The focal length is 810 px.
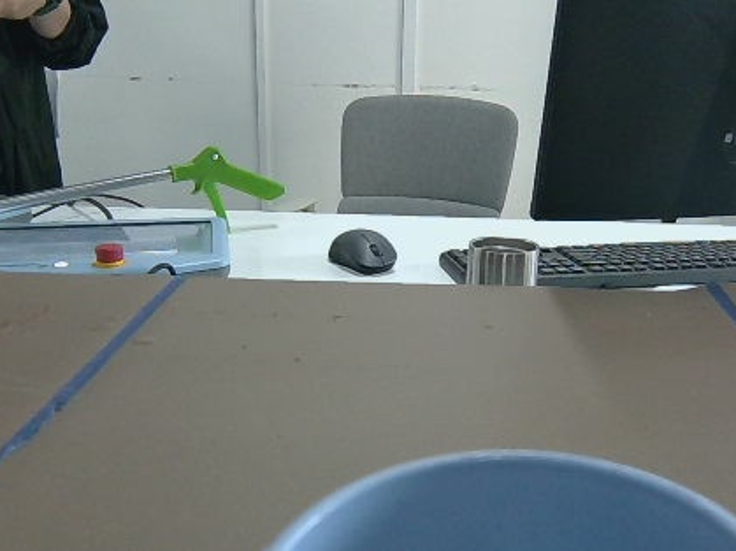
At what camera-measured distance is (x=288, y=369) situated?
0.457 metres

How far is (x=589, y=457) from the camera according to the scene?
361 millimetres

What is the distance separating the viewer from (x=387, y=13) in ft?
7.819

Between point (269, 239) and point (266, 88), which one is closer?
point (269, 239)

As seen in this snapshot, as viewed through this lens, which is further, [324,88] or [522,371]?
[324,88]

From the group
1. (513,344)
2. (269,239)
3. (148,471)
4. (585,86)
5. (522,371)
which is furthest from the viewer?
(269,239)

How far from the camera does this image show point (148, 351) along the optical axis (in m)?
0.483

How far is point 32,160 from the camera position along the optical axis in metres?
1.673

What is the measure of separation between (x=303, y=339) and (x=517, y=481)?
1.134 ft

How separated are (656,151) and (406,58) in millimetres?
1827

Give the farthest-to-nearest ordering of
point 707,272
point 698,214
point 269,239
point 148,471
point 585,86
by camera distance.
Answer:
point 269,239
point 707,272
point 698,214
point 585,86
point 148,471

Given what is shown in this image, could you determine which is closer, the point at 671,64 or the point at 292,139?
the point at 671,64

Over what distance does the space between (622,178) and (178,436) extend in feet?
1.466

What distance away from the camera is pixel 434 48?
7.897ft

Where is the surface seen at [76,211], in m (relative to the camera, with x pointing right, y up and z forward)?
(-0.398, 0.087, 1.157)

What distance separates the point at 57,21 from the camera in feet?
5.400

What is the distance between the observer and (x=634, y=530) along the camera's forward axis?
0.155 m

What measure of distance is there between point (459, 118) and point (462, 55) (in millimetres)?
584

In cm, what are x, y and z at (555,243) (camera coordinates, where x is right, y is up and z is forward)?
(26.4, 4.6, 112.7)

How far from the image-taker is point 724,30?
64.7cm

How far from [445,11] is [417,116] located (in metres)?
0.598

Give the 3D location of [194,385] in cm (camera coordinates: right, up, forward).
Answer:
(-9.2, -5.8, 43.7)

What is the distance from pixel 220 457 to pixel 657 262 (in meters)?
0.755
